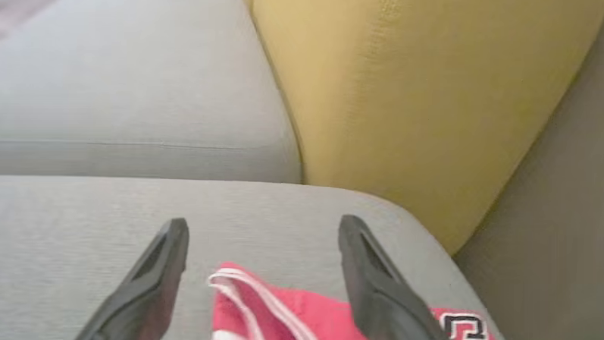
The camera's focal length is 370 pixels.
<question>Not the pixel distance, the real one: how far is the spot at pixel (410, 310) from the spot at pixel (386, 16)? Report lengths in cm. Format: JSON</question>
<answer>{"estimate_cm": 41.8}</answer>
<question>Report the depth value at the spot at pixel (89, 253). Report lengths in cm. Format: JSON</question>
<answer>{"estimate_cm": 26.8}</answer>
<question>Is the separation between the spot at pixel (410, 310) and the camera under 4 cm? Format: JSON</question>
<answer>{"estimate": false}</answer>
